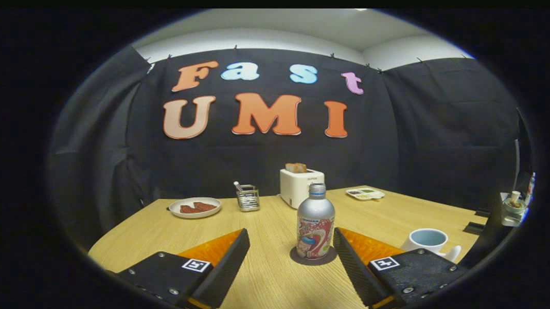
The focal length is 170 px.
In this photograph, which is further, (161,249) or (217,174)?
(217,174)

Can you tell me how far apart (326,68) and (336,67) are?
6.2cm

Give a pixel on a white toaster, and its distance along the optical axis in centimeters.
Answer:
[301, 186], 53.5 centimeters

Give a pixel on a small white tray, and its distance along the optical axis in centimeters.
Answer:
(365,193), 62.6 centimeters

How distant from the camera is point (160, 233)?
341mm

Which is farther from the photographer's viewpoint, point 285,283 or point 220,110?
point 220,110

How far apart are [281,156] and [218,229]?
45.8cm

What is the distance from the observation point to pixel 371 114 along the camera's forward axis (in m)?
0.821

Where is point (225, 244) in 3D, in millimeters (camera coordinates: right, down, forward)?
(-38, 74, 102)

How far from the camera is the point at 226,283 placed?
68mm

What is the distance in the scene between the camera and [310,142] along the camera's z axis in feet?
2.537

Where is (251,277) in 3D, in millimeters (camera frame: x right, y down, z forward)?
(-43, 227, 201)

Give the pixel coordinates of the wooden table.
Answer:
[272,284]

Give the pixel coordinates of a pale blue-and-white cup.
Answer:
(428, 239)

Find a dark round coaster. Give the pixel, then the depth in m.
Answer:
(314, 262), 0.236 m

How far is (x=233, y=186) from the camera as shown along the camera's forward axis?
73.4 centimetres

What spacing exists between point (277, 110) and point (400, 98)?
0.755 metres

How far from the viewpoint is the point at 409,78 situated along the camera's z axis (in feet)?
2.102

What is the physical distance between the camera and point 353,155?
2.662 feet

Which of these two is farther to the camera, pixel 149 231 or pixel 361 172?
pixel 361 172

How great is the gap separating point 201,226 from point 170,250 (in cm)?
15.1

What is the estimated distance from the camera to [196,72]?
0.673 m

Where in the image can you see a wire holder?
(248, 196)
